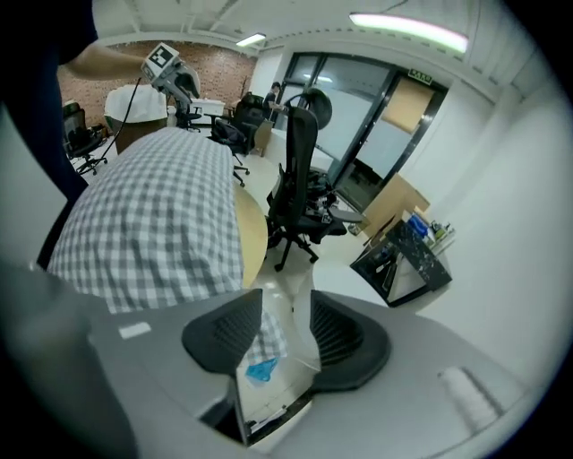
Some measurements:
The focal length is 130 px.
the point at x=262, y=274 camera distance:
1053 mm.
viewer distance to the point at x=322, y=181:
983 mm.
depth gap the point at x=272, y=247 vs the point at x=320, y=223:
356 mm.
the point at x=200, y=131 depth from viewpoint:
2724 mm.
